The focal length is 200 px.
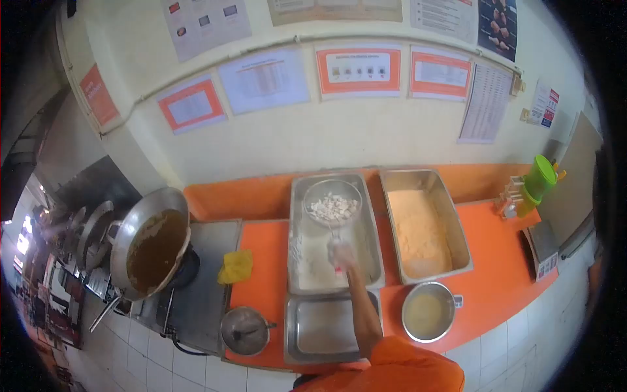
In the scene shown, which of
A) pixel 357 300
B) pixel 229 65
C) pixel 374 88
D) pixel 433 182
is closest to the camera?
pixel 357 300

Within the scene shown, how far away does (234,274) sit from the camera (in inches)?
31.00

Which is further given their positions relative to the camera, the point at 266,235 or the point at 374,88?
the point at 266,235

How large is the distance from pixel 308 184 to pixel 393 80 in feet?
1.820

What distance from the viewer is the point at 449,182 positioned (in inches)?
31.62

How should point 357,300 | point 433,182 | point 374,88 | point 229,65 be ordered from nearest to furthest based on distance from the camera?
point 357,300 → point 229,65 → point 374,88 → point 433,182

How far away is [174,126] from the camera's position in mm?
718

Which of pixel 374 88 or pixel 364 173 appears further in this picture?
pixel 364 173

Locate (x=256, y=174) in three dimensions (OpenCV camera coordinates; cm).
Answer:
(-21.9, -10.1, 96.9)

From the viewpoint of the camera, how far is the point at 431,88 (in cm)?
55.2

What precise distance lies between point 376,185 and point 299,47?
0.688 metres

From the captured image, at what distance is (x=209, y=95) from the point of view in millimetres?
642

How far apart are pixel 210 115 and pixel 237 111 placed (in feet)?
0.398

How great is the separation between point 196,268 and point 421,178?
1170mm

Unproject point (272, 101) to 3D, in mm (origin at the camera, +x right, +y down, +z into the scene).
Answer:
(-104, -341, 675)

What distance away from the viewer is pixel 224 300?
0.721 meters

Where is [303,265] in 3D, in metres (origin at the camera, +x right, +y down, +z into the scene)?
(0.011, 0.286, 0.784)

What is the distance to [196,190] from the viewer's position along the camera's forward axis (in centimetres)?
101.3

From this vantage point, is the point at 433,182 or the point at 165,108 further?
the point at 433,182

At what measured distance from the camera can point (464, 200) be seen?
79.4cm

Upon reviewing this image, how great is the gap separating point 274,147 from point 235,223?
0.433 m

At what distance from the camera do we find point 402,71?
53.3cm

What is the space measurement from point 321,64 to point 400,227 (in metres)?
0.730
